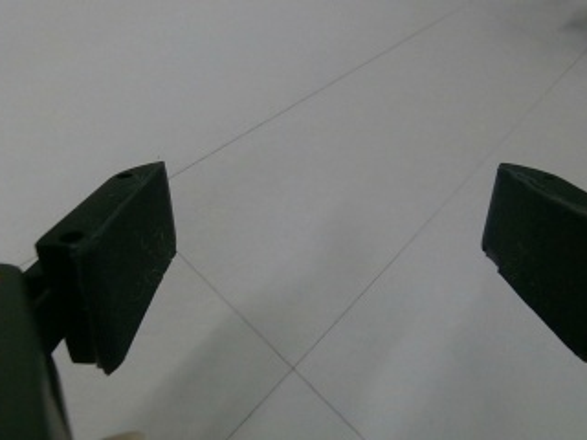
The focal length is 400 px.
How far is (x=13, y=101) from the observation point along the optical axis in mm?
189

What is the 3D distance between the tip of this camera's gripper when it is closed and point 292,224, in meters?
0.06

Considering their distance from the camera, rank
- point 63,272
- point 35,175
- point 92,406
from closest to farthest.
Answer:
1. point 63,272
2. point 92,406
3. point 35,175

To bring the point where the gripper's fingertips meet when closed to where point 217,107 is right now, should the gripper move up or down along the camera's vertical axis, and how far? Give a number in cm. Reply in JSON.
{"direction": "up", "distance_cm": 5.3}

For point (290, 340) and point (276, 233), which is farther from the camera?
point (276, 233)

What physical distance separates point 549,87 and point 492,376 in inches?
8.30

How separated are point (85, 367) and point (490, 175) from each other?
193mm

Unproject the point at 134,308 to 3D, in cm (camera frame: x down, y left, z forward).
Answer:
(1.8, 3.2, 8.2)

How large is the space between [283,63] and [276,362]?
0.558 feet

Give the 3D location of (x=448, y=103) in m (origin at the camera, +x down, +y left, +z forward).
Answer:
(-0.068, -0.091, 0.230)

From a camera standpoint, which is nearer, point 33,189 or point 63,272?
point 63,272

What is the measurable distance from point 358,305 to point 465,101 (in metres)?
0.15

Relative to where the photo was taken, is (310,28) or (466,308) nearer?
(466,308)

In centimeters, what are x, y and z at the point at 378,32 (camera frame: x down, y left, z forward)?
(-12.7, -5.8, 26.7)

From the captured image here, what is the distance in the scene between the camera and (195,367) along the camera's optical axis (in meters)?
0.13

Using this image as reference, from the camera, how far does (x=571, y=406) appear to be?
0.14m

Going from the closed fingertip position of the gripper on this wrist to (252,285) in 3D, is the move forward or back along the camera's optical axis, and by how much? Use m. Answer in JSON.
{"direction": "forward", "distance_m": 0.039}

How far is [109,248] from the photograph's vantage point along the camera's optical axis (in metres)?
0.07

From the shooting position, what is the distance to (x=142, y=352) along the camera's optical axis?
128 mm

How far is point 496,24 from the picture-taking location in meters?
0.30

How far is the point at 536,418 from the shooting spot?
0.13m

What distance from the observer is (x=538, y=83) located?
0.26 metres

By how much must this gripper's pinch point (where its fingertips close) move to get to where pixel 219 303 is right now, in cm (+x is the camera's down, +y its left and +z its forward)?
(3.4, 3.4, 3.3)

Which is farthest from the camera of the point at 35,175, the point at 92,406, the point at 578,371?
the point at 35,175

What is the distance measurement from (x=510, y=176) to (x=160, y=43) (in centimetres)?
20.9

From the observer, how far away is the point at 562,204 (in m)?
0.08

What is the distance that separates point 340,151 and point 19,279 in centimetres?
15.0
